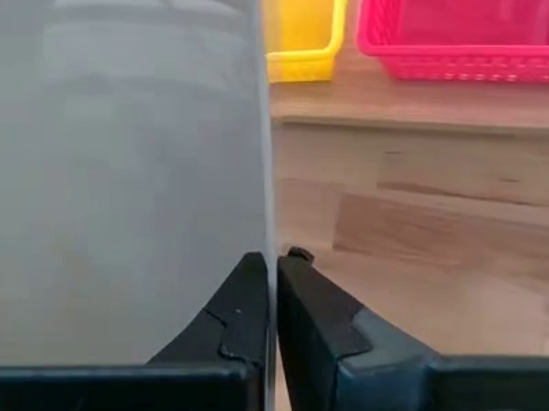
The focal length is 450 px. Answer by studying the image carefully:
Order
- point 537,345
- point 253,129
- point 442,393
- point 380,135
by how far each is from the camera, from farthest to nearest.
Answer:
point 380,135 → point 537,345 → point 253,129 → point 442,393

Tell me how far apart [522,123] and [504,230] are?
0.210 ft

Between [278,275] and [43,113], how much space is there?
141 mm

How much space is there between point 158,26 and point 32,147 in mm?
74

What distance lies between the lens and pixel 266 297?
82 mm

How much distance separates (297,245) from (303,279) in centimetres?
21.9

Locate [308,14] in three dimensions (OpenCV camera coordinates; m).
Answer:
(0.024, -0.136, 0.316)

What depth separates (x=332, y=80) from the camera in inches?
12.37

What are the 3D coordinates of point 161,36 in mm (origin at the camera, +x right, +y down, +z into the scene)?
(-44, -66, 170)

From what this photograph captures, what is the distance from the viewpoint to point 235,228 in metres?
0.17

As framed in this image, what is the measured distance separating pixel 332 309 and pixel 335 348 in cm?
1.2

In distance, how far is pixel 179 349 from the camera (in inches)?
2.39

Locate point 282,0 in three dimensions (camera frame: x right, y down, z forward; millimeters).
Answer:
(5, -149, 323)

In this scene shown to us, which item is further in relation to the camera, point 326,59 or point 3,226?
point 326,59

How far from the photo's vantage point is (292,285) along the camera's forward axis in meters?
0.09

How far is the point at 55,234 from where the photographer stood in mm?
180

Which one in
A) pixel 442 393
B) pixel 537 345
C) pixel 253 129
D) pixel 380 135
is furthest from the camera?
pixel 380 135

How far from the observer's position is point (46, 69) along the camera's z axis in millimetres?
177

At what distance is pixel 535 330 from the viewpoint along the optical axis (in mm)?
262

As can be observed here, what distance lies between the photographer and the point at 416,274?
284mm

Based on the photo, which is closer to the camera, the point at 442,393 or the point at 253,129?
the point at 442,393

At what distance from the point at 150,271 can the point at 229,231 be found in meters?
0.04

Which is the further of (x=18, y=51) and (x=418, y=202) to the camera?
(x=418, y=202)
